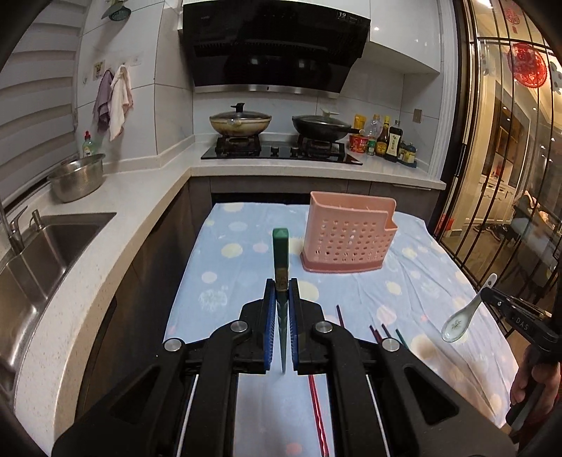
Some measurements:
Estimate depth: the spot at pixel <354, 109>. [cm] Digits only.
125
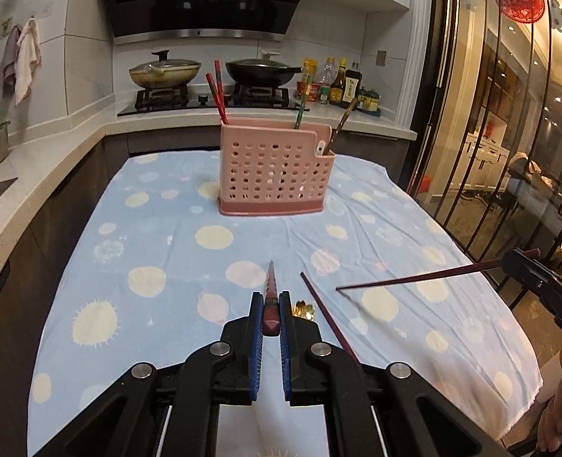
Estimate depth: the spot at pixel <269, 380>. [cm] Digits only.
21
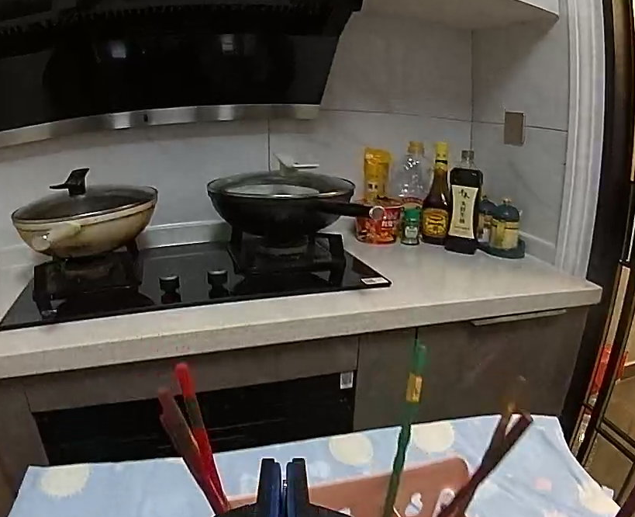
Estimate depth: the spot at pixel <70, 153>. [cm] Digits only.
111
